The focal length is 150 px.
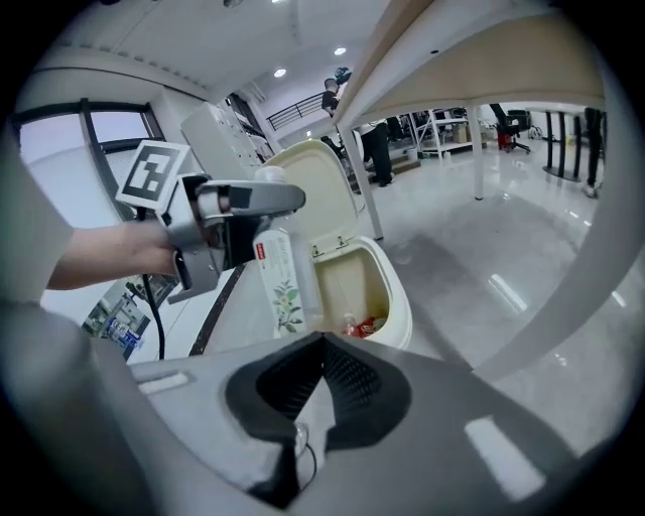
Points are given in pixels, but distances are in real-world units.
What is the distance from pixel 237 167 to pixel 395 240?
1.712 metres

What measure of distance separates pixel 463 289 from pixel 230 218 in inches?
29.93

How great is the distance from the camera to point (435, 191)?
1.173 m

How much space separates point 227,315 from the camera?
3.384ft

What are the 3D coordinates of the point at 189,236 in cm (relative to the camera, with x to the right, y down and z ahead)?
(-11.3, -1.7, 10.4)

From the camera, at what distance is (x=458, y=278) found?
52.5 centimetres

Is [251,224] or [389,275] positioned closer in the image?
[251,224]

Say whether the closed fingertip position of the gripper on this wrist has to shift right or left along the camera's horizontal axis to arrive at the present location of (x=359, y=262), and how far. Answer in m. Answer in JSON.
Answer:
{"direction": "right", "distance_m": 0.097}

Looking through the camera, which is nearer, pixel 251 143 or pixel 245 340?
pixel 245 340

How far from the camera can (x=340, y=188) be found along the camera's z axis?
1.023ft

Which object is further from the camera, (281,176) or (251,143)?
(251,143)

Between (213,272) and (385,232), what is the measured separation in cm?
106.2

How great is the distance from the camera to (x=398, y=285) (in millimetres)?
215

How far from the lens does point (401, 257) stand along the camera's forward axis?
0.776 meters

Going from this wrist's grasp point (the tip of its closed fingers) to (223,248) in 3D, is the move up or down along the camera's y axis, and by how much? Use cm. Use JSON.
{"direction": "up", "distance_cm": 6.2}

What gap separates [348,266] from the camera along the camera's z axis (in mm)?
384

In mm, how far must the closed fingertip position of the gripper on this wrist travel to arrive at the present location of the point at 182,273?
138

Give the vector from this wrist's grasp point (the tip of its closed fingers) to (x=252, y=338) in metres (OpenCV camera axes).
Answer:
(-0.404, 0.416, 0.661)

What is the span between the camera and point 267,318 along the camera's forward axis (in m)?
0.843

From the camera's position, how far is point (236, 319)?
0.955 metres

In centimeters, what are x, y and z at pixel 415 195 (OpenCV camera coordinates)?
(89.5, -60.3, 129.1)

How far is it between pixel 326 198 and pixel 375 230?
70.3cm

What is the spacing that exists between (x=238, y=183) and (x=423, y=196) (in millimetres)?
1561

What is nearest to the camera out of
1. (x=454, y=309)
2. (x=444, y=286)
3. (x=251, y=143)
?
(x=454, y=309)

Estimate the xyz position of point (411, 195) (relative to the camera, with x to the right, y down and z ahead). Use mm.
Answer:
(869, -612, 1322)

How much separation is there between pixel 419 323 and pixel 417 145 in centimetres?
344.3

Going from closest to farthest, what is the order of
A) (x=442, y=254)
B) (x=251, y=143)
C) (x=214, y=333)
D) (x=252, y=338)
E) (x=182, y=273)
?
(x=182, y=273) → (x=442, y=254) → (x=252, y=338) → (x=214, y=333) → (x=251, y=143)
